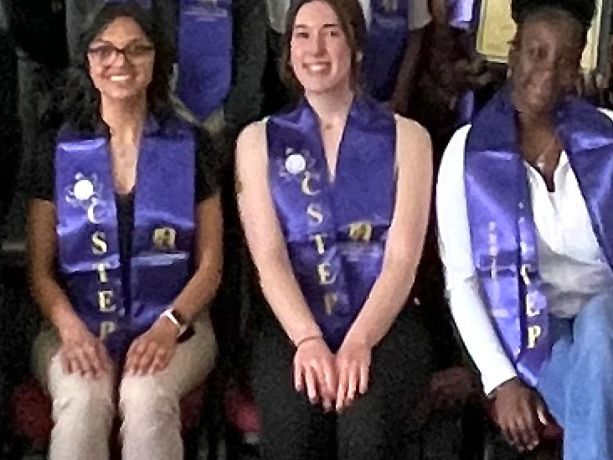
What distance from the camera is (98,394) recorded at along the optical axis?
3.34 meters

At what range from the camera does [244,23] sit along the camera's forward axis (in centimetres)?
405

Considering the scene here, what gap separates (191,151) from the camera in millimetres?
3480

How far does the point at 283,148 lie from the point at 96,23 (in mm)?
385

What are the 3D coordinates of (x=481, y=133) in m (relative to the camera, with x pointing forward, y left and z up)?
(3.50, -0.30, 0.17)

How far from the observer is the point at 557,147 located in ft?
11.4

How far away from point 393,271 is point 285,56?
679mm

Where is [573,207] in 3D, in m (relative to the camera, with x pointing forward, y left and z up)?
(3.45, -0.46, 0.04)

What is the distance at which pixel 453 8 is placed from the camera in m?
4.06

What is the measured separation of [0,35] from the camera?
3.93m

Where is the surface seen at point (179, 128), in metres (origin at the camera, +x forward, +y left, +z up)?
(3.48, 0.21, 0.17)

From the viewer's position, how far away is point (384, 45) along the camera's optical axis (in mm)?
4106

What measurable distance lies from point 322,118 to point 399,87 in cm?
62

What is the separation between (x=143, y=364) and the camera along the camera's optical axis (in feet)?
11.1

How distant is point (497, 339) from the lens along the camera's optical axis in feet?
11.2
